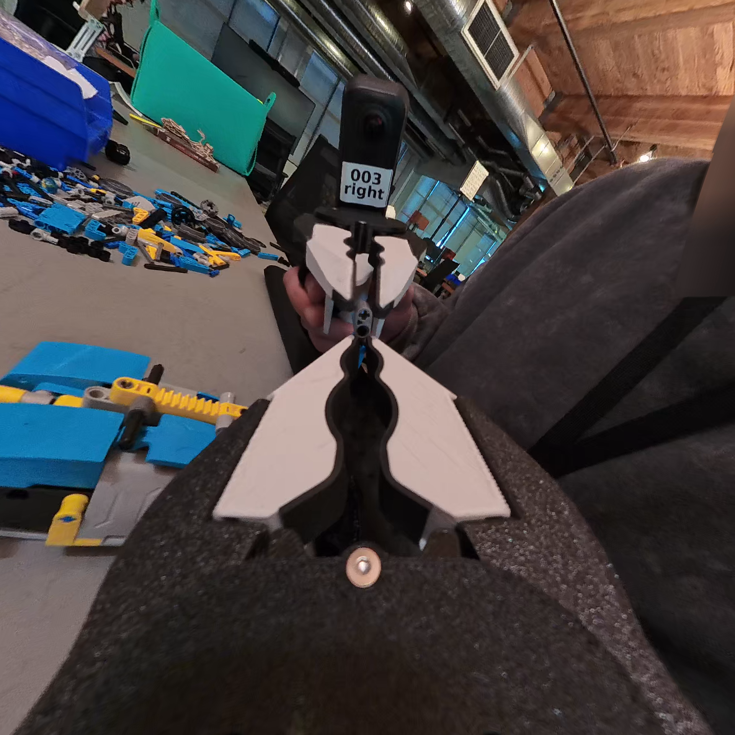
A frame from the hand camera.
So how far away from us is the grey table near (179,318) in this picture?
28.7cm
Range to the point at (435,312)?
42.2cm
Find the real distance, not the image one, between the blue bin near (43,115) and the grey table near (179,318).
29.6cm
